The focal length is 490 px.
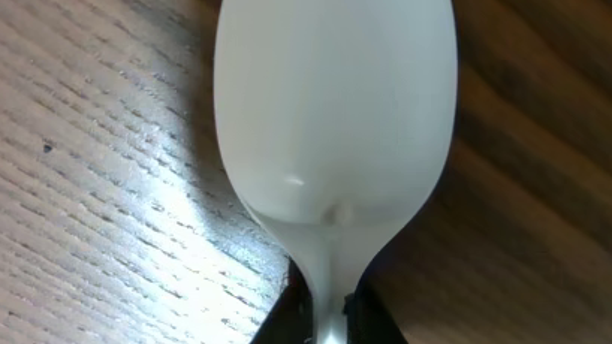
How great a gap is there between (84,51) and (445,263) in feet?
0.241

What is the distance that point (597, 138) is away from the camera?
0.259 ft

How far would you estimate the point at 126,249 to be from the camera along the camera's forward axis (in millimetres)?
96

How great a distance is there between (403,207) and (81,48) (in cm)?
5.9

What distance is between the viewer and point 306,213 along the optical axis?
0.085m

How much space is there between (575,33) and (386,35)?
2.9cm

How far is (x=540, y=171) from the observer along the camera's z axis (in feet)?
0.270

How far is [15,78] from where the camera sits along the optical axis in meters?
0.081

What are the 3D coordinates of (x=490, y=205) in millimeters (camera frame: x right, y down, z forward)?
(33, 6, 86)

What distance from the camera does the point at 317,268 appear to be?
9.0cm

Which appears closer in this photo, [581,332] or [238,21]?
[238,21]

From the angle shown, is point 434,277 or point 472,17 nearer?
point 472,17

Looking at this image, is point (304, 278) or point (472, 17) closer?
point (472, 17)

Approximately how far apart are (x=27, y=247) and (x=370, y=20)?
7.8 cm

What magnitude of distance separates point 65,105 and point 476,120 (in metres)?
0.069

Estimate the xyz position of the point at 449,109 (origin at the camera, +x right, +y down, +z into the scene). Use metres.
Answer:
(0.023, -0.010, 0.076)

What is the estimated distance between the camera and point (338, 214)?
8.5 cm

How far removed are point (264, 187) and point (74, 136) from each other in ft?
0.112

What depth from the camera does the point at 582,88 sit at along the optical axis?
7.5cm

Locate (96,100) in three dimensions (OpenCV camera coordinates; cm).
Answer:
(-3.5, -1.2, 8.2)

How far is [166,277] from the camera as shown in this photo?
3.86 inches
